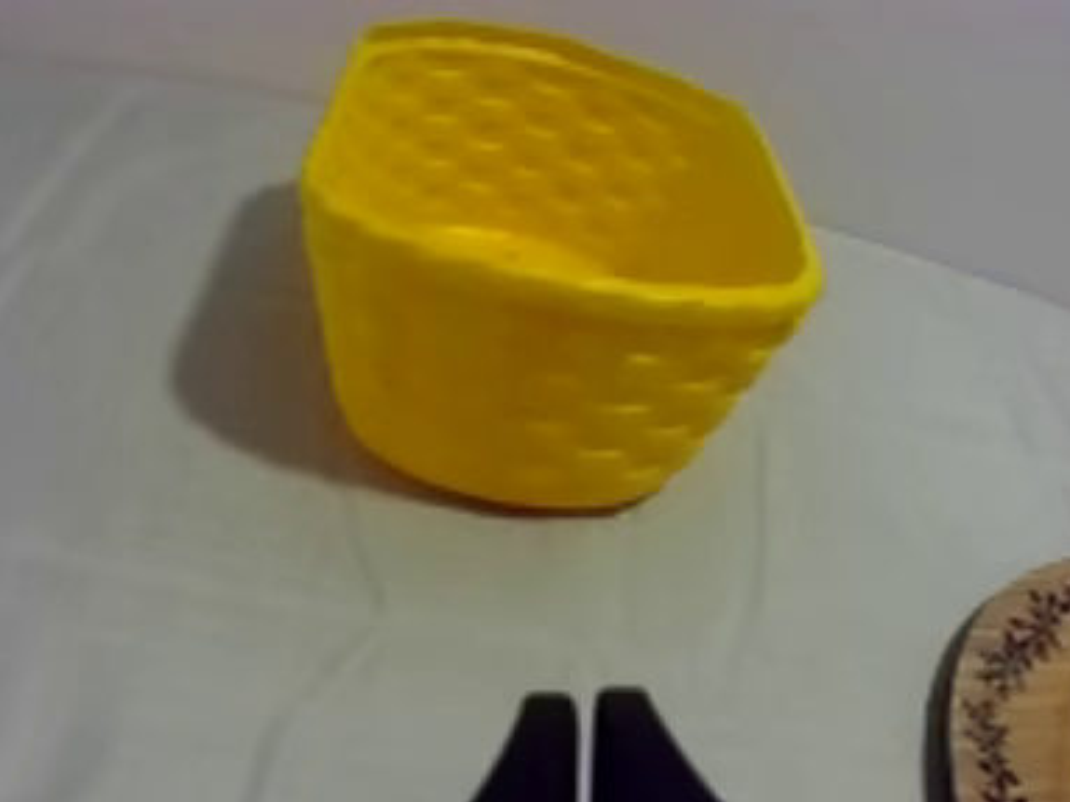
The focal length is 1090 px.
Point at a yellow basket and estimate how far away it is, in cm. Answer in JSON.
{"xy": [546, 350], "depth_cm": 35.8}
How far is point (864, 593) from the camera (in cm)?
44.8
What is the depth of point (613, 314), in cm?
34.6
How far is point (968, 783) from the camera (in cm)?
36.3
